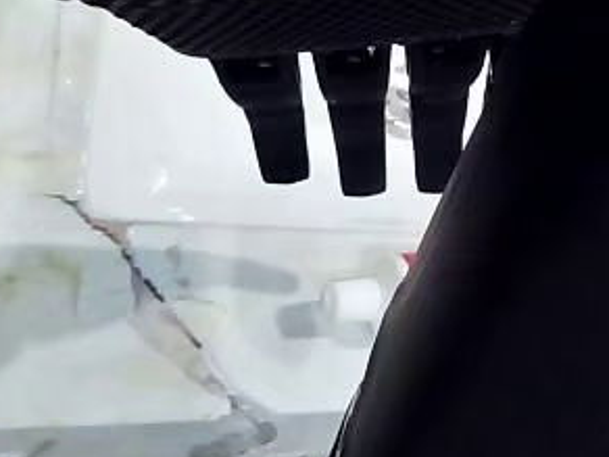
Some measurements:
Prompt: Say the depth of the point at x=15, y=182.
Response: That's 25.5 centimetres.

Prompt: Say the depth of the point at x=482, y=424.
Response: That's 6.3 centimetres.

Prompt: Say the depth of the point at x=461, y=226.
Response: That's 6.2 centimetres.

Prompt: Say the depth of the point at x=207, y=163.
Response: That's 28.4 centimetres.

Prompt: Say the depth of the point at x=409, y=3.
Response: That's 7.3 centimetres.

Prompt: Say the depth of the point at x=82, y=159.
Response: That's 26.7 centimetres.

